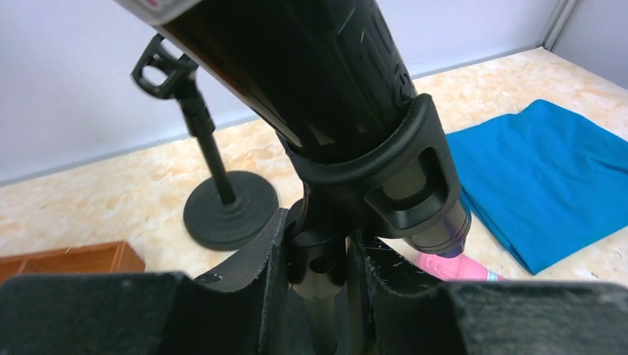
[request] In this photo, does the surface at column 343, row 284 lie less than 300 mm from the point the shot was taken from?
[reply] yes
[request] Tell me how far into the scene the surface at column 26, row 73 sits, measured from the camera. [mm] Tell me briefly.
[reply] The depth is 384 mm.
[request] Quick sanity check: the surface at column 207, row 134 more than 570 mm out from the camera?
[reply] no
